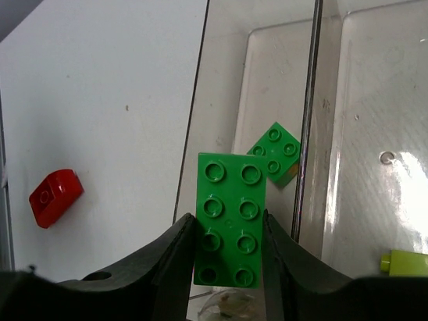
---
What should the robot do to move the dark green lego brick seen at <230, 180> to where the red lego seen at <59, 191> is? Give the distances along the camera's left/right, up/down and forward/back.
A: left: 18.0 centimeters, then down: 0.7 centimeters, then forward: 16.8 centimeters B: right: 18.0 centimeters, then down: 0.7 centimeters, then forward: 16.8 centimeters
A
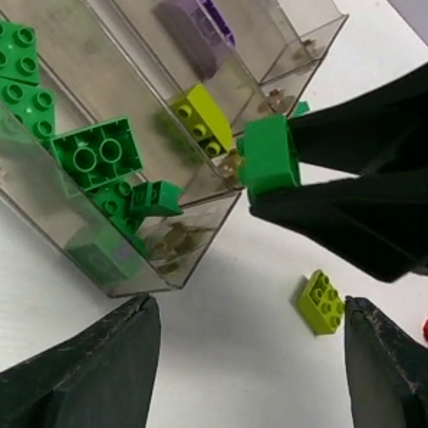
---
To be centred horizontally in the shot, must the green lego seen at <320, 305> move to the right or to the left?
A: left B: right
A
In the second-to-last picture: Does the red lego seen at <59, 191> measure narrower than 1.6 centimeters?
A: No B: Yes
A
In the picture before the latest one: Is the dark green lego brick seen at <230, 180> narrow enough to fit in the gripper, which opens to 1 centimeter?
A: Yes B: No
B
